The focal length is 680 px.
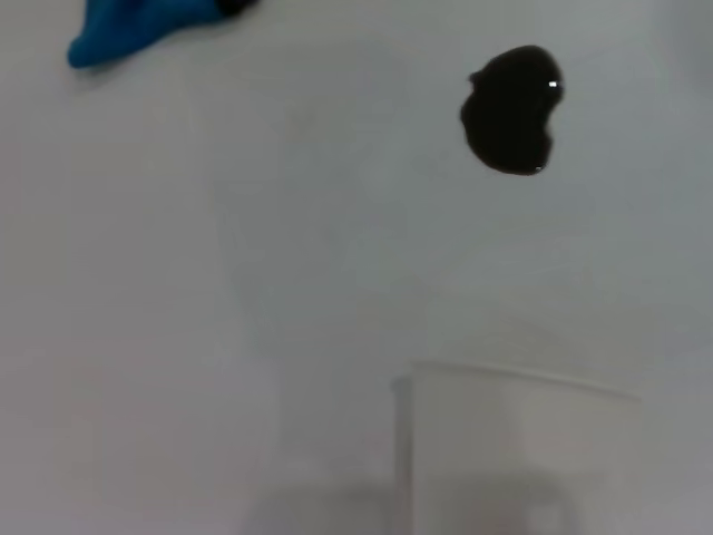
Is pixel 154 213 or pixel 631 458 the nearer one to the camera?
pixel 631 458

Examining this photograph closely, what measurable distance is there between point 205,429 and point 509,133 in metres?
0.17

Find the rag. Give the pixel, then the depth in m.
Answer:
[128, 31], 0.347 m

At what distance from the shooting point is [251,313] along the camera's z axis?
0.964 ft

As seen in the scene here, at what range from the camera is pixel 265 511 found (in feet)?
0.85

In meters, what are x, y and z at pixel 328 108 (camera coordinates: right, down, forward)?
(-0.010, -0.074, 0.312)

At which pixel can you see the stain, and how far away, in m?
[513, 109], 0.283 m

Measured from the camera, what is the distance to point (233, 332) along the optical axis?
29.4 centimetres

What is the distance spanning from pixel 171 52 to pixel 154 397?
17.3cm

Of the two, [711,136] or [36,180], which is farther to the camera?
[36,180]

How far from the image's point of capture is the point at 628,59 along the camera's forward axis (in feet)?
0.90

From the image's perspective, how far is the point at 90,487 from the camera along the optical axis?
28.5 cm

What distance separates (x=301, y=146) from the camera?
0.31m

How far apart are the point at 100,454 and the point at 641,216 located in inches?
9.34

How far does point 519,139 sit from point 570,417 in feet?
0.37

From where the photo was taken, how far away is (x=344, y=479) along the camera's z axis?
0.26 metres

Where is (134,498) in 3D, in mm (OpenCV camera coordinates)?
(-87, 93, 278)

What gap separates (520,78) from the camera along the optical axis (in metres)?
0.29

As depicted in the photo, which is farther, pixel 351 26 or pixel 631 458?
pixel 351 26
